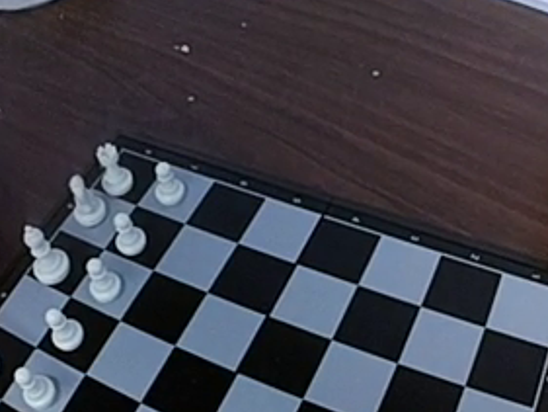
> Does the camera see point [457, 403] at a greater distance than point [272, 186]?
No
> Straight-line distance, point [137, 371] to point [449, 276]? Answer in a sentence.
Going straight from point [137, 371] to point [449, 276] covers 0.153 m.
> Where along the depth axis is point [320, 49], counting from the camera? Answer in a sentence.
The distance between the lens and point [320, 49] is 0.452 m.
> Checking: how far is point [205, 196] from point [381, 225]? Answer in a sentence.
The distance from point [205, 196] to point [381, 225] is 0.095 m.
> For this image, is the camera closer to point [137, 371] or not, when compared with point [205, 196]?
Yes
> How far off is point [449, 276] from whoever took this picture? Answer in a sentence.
From where the picture was taken, point [449, 276] is about 0.309 m away.
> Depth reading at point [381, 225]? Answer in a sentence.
The estimated depth of point [381, 225] from the camera is 0.332 m.
